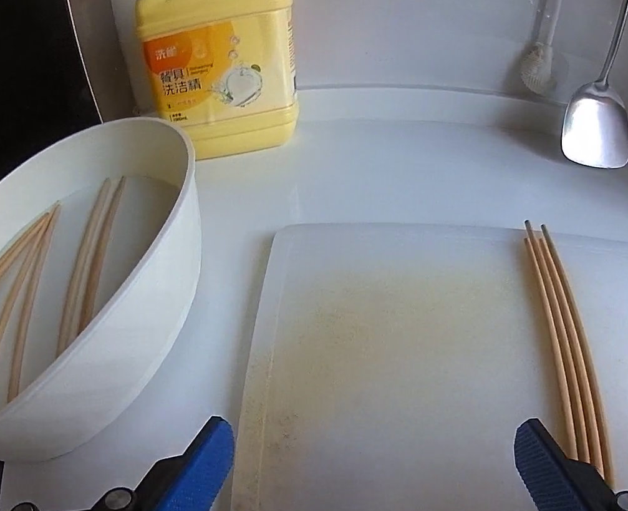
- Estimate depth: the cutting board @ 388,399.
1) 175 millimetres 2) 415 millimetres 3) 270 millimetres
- 1
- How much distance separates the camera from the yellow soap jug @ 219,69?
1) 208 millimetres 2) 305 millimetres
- 2
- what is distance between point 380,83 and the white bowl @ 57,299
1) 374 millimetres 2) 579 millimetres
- 1
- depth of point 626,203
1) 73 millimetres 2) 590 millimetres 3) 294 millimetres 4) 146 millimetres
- 3
